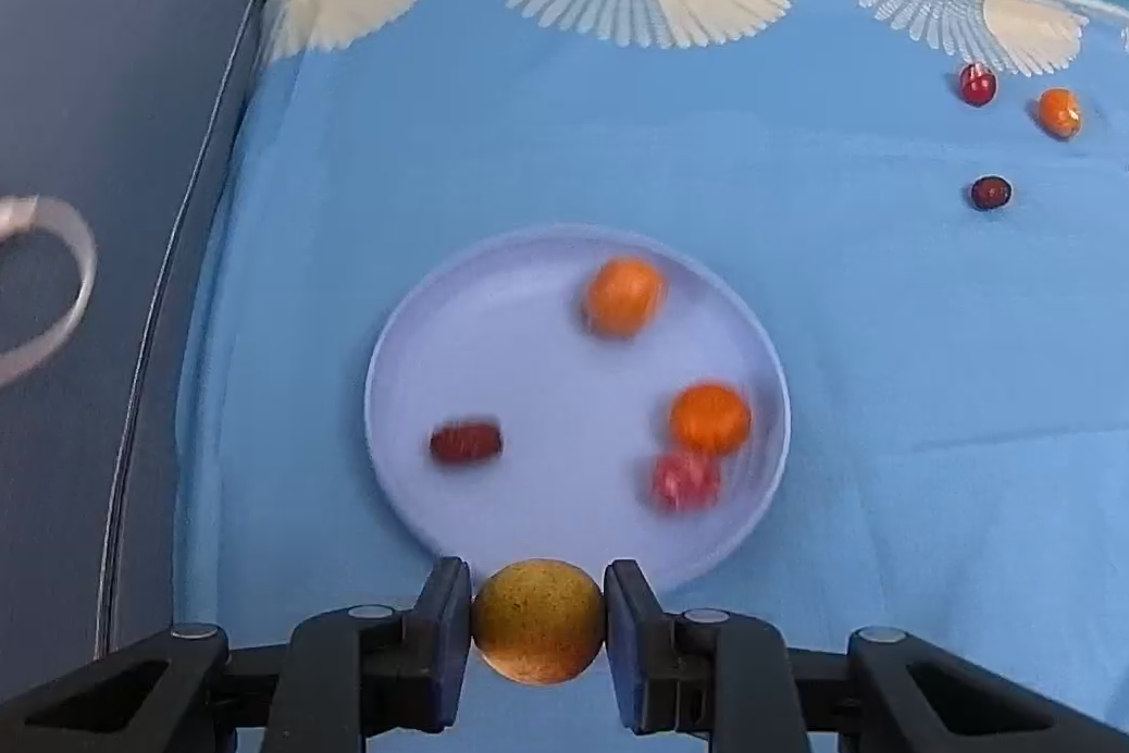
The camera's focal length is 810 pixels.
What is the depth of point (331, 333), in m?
0.413
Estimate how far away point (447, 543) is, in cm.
34.6
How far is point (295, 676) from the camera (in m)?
0.084
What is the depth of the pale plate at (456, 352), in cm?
38.3
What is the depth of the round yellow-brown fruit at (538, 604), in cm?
14.0
